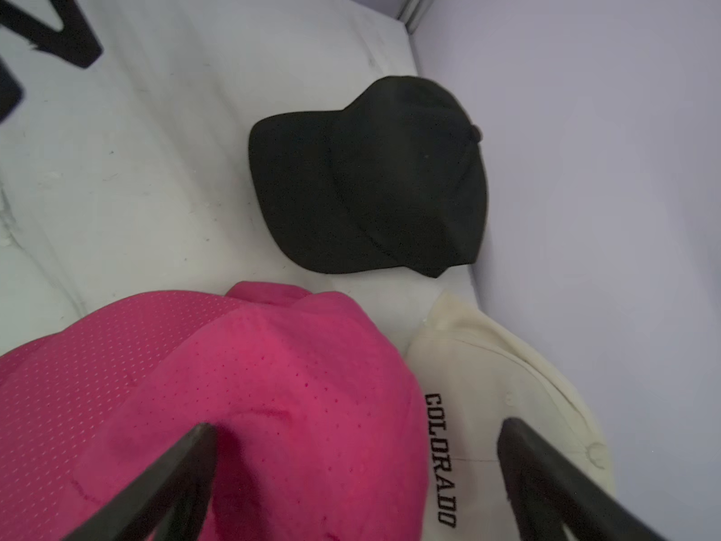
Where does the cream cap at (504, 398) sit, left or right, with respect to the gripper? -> Right.
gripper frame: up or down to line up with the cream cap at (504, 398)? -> Down.
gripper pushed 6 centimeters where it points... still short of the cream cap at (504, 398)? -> Yep.
